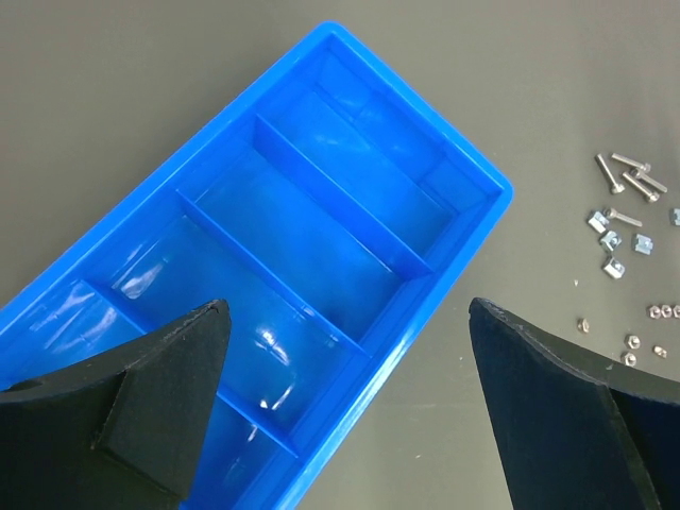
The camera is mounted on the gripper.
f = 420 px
Distance from the claw tips to the tray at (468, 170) is estimated at 23 centimetres.
